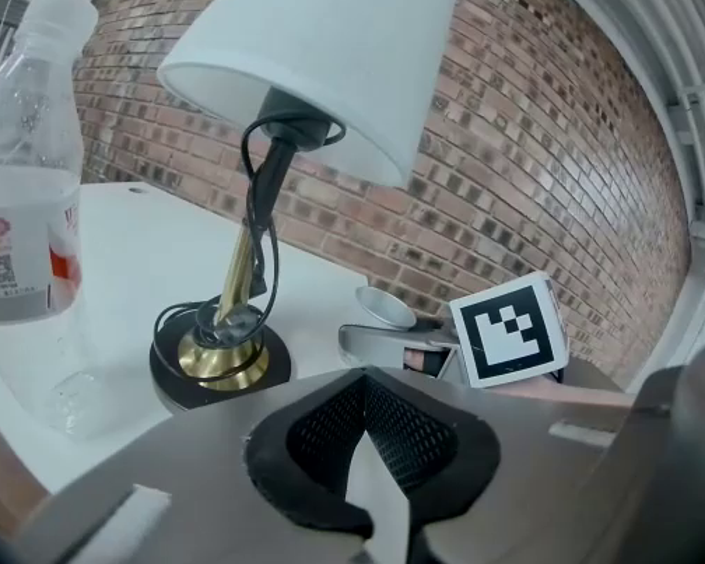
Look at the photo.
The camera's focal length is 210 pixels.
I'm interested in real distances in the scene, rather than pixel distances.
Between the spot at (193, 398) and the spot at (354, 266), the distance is 50.8 centimetres.
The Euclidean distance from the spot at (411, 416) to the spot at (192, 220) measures 57.8 centimetres.
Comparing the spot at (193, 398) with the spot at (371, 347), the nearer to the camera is the spot at (193, 398).
